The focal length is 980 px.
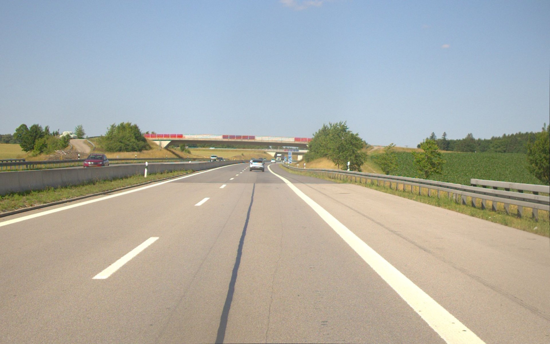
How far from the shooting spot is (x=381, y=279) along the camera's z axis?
1204 centimetres

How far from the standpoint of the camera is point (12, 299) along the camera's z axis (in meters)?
10.2

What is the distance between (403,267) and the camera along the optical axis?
13.5 metres

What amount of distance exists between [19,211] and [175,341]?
1856cm

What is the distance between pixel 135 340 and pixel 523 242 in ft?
35.7

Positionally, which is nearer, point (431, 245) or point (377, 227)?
point (431, 245)

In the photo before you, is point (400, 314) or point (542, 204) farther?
point (542, 204)

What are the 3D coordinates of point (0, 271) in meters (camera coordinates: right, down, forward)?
(-3.51, 1.31, 12.62)

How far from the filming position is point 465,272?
42.4ft

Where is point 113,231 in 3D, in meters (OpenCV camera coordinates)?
(-3.07, 1.20, 18.94)

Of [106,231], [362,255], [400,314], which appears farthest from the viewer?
[106,231]

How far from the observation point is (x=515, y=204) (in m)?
25.7

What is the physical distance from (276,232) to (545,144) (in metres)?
62.5

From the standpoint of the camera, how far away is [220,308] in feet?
31.6

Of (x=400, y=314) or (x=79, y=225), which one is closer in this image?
(x=400, y=314)

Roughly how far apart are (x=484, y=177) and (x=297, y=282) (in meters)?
18.5

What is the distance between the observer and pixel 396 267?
13608 millimetres

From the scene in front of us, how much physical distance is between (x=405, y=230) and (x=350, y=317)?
1081 cm

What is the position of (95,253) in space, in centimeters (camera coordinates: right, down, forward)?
(-270, 129, 1493)

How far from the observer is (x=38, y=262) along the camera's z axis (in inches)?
538

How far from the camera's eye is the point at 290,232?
19.3 metres

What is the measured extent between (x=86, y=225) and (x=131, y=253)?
19.8 ft

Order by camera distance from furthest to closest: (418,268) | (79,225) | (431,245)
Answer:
(79,225) > (431,245) > (418,268)
